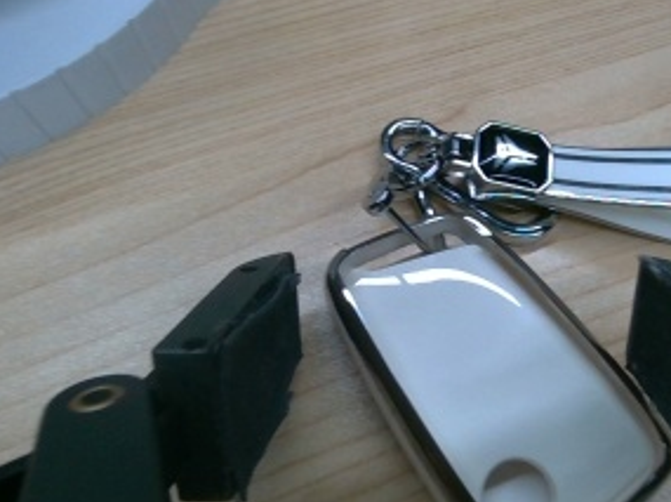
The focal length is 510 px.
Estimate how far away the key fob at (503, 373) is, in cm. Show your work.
Real size ~ 4.0 cm
Edges: (398, 439), (580, 326)
Size in the image = sqrt((580 - 398)**2 + (439 - 326)**2) = 214 px
Depth = focal length * real size / size in the image = 510 * 4.0 / 214 = 9.5 cm
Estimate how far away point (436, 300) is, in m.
0.097
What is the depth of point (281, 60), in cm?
13.7
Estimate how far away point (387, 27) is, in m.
0.145
